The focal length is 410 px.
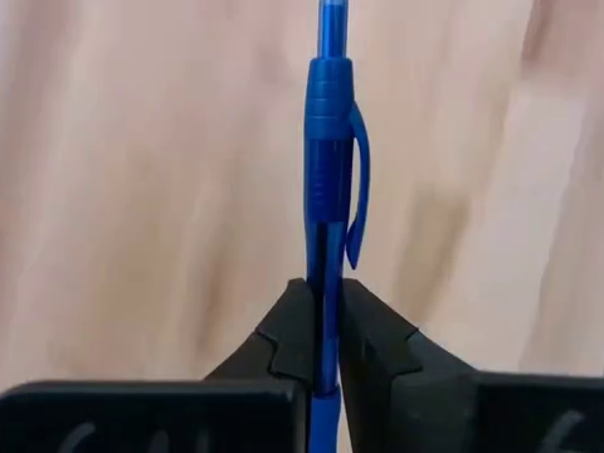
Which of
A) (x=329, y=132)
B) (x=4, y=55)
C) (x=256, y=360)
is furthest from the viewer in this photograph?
(x=4, y=55)

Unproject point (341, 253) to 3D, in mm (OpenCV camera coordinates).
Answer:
(9, 6, 96)

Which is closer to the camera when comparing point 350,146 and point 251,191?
point 350,146

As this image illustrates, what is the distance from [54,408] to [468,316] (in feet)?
0.69

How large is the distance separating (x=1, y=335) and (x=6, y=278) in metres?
0.03

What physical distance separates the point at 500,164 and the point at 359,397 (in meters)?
0.18

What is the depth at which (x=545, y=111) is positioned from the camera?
0.697 ft

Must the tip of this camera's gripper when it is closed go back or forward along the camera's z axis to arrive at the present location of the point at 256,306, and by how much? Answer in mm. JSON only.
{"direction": "forward", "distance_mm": 85}

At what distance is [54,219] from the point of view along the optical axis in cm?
17.8

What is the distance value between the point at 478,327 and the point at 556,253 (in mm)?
58

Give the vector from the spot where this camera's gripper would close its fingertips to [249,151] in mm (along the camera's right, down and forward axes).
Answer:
(-31, -55, 80)

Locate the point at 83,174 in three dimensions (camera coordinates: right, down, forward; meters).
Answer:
(-0.098, -0.023, 0.179)

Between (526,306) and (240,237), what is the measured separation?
0.15 meters

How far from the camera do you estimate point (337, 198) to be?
0.09m

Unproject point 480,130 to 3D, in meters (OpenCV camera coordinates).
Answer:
(0.089, -0.048, 0.207)

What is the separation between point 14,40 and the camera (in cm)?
17.1

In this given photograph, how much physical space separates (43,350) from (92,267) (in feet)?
0.14

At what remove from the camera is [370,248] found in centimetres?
20.2

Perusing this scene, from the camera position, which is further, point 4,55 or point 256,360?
point 4,55

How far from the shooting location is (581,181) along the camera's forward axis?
21.8 centimetres

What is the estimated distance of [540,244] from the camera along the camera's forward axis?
216mm

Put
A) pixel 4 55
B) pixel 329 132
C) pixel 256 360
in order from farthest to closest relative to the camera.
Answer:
pixel 4 55
pixel 329 132
pixel 256 360

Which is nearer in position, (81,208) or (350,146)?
(350,146)

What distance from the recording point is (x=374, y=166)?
200 mm

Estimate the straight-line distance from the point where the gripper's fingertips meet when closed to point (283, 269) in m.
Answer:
0.09

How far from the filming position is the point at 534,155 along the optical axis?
213mm

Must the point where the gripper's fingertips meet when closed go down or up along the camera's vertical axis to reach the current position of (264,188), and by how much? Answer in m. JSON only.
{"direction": "up", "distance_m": 0.038}
